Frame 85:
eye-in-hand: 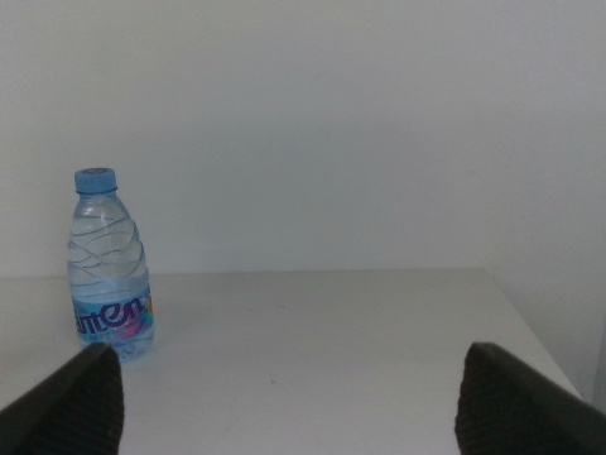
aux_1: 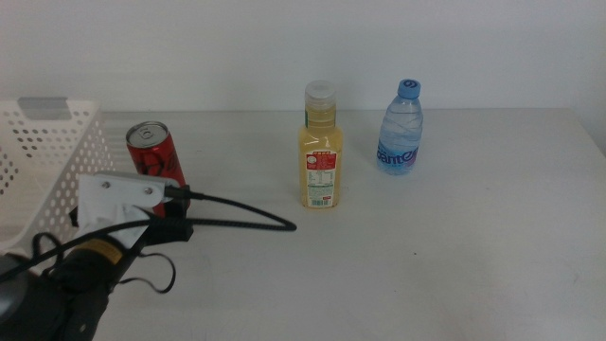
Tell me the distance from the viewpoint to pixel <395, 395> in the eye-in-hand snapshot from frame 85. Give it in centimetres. 43.9
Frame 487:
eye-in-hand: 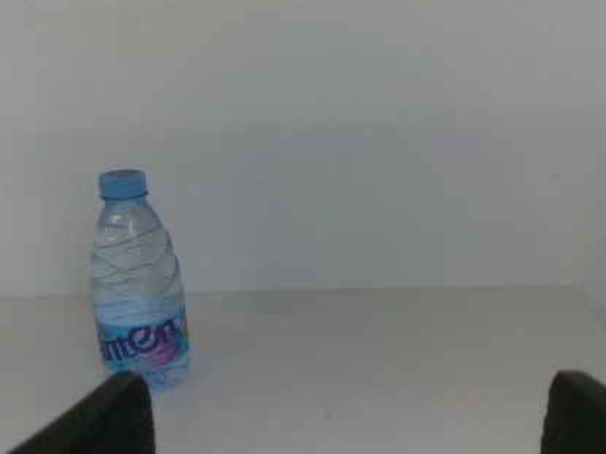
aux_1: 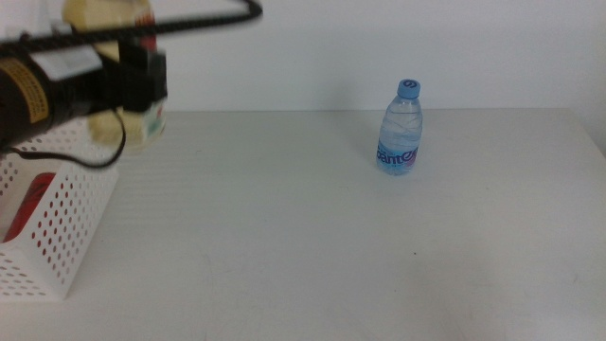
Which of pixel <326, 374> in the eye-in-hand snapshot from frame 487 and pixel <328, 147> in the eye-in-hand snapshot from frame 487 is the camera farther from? pixel <328, 147> in the eye-in-hand snapshot from frame 487
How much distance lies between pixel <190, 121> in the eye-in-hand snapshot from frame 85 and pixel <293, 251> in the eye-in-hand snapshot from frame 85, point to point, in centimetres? 18.5
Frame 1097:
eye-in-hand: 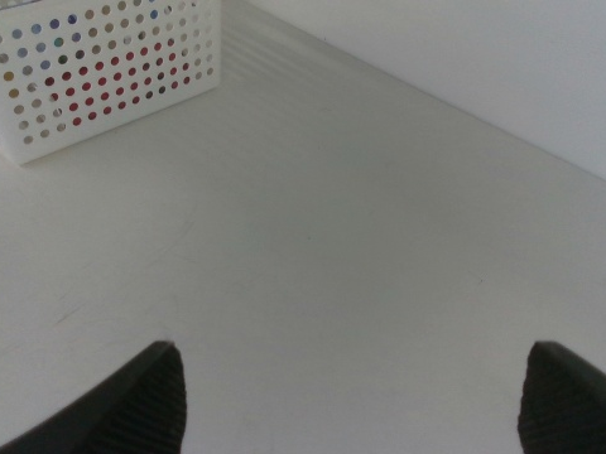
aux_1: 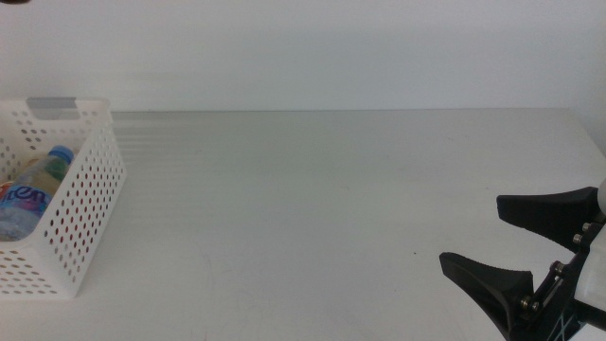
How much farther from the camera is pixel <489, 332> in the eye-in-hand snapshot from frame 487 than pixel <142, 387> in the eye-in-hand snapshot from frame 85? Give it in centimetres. 12.0
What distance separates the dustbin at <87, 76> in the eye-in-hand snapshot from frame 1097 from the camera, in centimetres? 53.3
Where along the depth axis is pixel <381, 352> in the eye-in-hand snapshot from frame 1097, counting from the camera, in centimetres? 40.8
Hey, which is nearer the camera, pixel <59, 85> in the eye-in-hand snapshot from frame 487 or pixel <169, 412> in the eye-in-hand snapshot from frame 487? pixel <169, 412> in the eye-in-hand snapshot from frame 487
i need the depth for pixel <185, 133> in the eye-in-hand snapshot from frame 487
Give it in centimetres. 62.0
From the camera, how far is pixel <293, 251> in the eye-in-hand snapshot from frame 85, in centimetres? 65.6
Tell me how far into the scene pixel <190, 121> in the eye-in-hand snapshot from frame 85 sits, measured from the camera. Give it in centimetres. 60.0
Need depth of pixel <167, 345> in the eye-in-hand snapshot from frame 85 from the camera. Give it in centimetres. 50.7
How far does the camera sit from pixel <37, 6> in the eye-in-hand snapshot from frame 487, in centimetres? 59.0
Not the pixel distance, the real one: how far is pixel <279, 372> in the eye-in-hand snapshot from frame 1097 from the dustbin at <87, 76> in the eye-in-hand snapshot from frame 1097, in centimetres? 33.0
